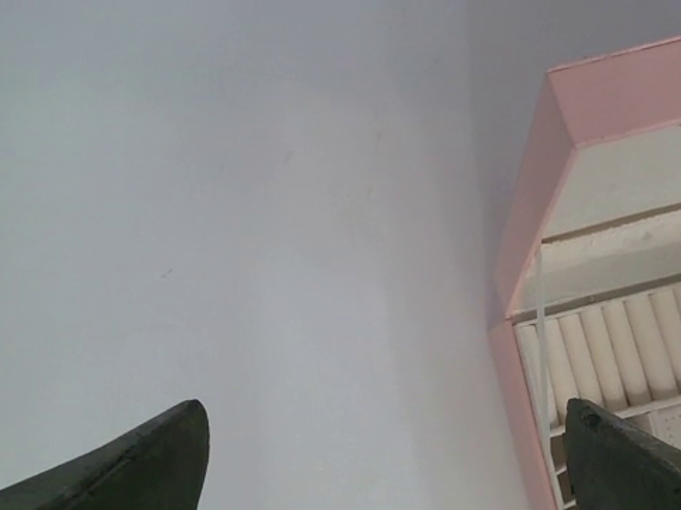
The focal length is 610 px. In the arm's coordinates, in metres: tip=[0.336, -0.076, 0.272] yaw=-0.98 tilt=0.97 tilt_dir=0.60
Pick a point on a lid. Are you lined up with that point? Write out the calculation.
Lid: pixel (667, 119)
Spot straight below the gripper: (391, 401)
Offset right in the picture: about 0.082 m
Offset up in the picture: about 0.083 m
Picture right, in the arm's axes = (cos(yaw), sin(yaw)) = (cos(-0.98), sin(-0.98)) = (0.557, -0.830)
Picture up, in the arm's axes = (-sin(yaw), cos(yaw)) = (0.830, 0.557)
Move = offset right * picture right + offset up * picture up = 0.082 * (0.557, -0.830) + 0.083 * (0.830, 0.557) = (0.115, -0.022) m
Target = tip + move = (0.336, -0.076) + (0.115, -0.022) = (0.451, -0.098) m
Distance to move = sqrt(0.115^2 + (-0.022)^2) = 0.117 m
Lined up (within 0.02 m)? 0.117 >= 0.02, so no
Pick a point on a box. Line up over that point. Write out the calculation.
Box: pixel (647, 257)
Spot straight below the gripper: (391, 401)
Offset right in the picture: about 0.137 m
Offset up in the picture: about 0.077 m
Picture right, in the arm's axes = (cos(yaw), sin(yaw)) = (cos(-0.98), sin(-0.98)) = (0.557, -0.830)
Picture up, in the arm's axes = (-sin(yaw), cos(yaw)) = (0.830, 0.557)
Move = offset right * picture right + offset up * picture up = 0.137 * (0.557, -0.830) + 0.077 * (0.830, 0.557) = (0.140, -0.071) m
Target = tip + move = (0.336, -0.076) + (0.140, -0.071) = (0.476, -0.147) m
Distance to move = sqrt(0.140^2 + (-0.071)^2) = 0.157 m
Lined up already (within 0.02 m)? 0.157 >= 0.02, so no
